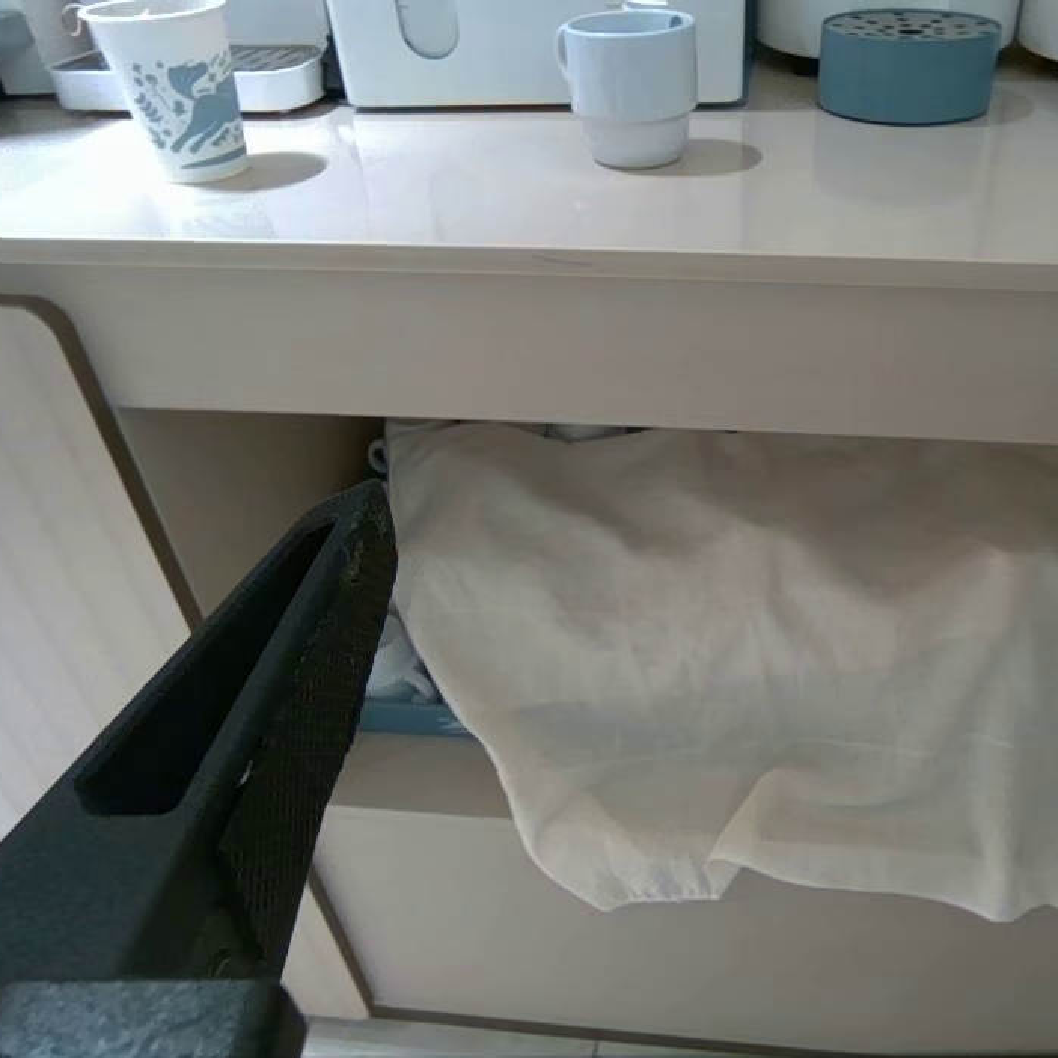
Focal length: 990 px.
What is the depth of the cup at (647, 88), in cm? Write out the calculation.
Physical span ≈ 7.2 cm
Edges: (570, 88), (697, 88)
Apparent span = 697 - 570 = 127 px
Distance = focal length * physical span / apparent span = 990 * 7.2 / 127 = 56.1 cm
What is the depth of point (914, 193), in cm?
54.3
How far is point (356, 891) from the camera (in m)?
0.897
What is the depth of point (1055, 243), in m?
0.485
